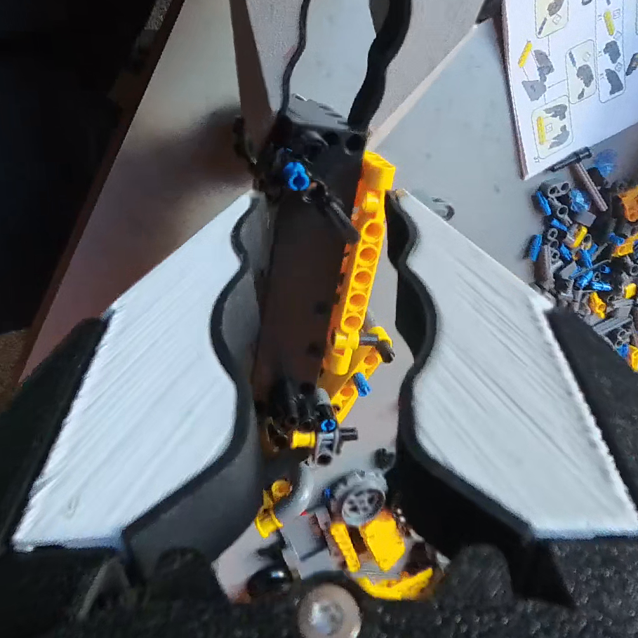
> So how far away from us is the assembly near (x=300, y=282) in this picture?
7.0 inches
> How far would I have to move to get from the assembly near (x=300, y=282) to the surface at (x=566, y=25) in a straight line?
8.5 inches
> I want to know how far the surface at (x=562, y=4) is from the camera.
10.4 inches
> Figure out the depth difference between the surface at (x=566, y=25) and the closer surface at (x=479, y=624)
8.6 inches
